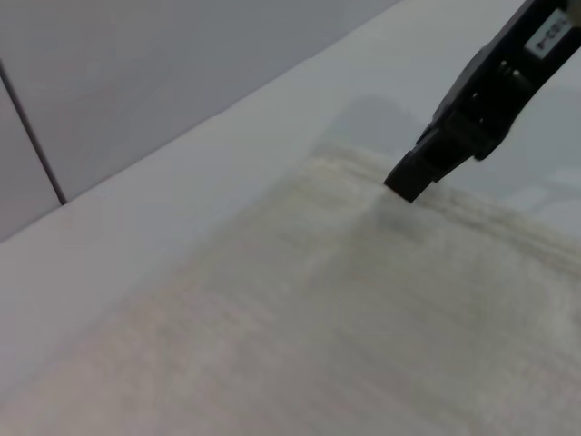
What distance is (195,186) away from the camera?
0.373 meters

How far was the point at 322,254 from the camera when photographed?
0.312m

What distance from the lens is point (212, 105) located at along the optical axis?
42.3 cm

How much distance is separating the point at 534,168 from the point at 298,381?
20.6cm

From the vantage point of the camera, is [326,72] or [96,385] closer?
[96,385]

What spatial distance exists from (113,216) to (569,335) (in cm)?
26.8

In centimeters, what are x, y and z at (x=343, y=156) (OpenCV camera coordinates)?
(4.1, -4.4, 37.9)

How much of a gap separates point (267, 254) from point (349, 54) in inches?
9.73

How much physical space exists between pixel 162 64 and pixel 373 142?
15.2 cm

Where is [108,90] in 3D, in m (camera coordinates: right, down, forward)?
(-0.110, -0.082, 0.349)

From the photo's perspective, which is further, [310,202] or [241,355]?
[310,202]

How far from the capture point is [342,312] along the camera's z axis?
280 millimetres

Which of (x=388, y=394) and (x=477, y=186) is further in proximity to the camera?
(x=477, y=186)

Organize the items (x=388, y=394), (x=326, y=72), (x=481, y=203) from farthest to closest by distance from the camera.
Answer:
(x=326, y=72) → (x=481, y=203) → (x=388, y=394)

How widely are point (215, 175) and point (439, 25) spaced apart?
27.5cm

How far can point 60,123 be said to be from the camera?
33.5 cm

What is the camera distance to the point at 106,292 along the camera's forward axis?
0.310 meters

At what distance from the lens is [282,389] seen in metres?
0.252

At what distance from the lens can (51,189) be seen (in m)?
0.354

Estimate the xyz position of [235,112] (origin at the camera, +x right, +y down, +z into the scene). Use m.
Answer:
(-0.039, -0.086, 0.437)

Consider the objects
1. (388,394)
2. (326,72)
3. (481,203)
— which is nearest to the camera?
(388,394)

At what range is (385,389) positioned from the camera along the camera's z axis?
24.7cm

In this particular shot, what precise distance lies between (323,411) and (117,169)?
229 millimetres
